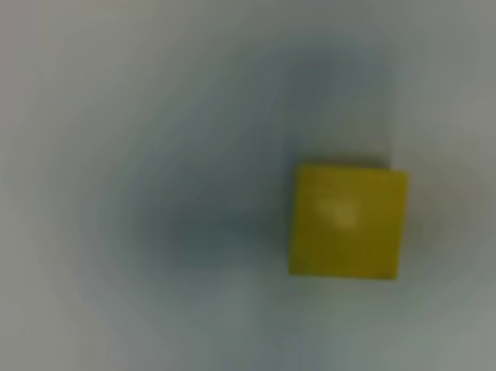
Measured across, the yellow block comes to 0.038 metres.
